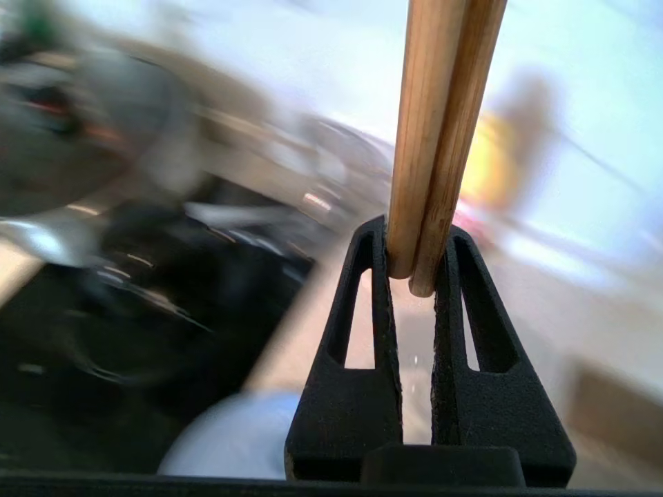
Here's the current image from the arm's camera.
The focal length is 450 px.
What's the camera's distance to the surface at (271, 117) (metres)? About 0.556 metres.
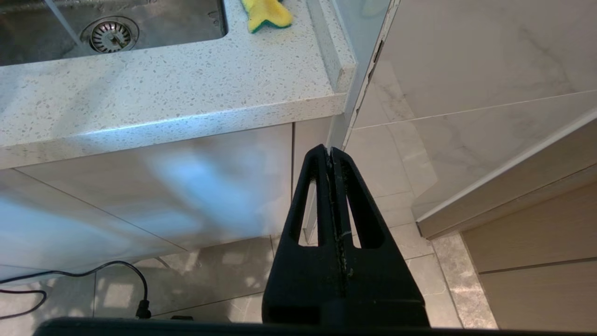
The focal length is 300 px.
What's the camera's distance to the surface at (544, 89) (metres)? About 0.323 metres.
